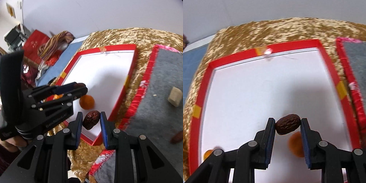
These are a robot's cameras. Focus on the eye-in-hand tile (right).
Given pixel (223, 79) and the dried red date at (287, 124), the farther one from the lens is pixel (223, 79).
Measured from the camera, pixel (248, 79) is 9.0 in away.
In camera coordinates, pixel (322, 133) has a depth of 5.9 in.
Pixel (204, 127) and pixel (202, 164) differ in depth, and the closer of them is pixel (202, 164).
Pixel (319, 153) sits 2.7 in from the camera.
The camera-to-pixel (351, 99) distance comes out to 6.3 in.
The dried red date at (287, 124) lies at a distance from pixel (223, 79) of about 7.5 in.
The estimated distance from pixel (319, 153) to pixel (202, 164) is 3.2 in.
